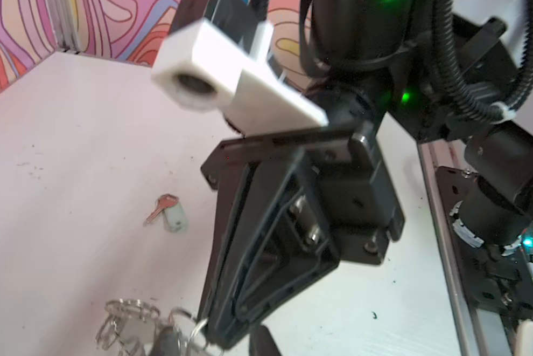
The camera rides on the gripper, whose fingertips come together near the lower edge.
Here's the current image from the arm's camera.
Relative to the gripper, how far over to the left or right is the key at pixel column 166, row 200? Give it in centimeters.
left 6.0 centimeters
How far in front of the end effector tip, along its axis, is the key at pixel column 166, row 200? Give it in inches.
12.7 inches
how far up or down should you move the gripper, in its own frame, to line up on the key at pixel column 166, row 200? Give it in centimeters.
down 18.5 centimeters
